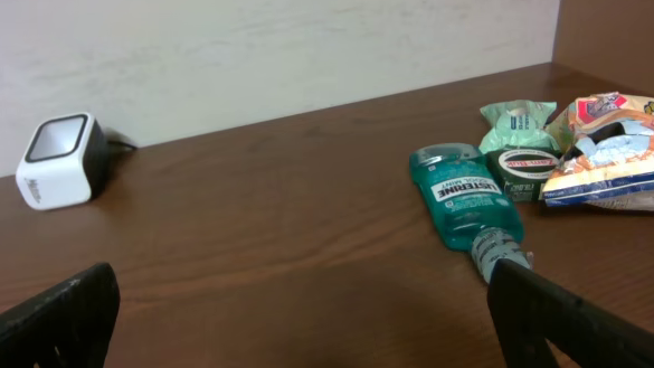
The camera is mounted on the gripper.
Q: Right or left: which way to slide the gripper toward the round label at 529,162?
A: right
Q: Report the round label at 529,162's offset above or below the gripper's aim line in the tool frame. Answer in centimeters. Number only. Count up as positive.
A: -7.9
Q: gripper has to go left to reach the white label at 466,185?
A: No
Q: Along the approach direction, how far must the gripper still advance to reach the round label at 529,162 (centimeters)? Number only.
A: 26.5
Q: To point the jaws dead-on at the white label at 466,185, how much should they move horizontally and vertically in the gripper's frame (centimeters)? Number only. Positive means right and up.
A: (15.4, -8.5)
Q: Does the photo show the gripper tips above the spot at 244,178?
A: No
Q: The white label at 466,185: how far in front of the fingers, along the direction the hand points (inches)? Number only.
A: 8.9
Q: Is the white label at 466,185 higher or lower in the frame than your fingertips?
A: Higher
